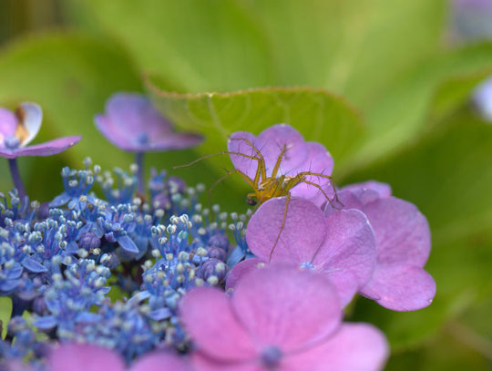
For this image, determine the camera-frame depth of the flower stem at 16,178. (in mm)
162
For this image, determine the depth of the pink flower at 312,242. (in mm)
144
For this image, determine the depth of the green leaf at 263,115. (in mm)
180
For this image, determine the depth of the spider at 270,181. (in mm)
148
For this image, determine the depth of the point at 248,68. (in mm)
246
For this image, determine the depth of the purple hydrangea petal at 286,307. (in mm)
129
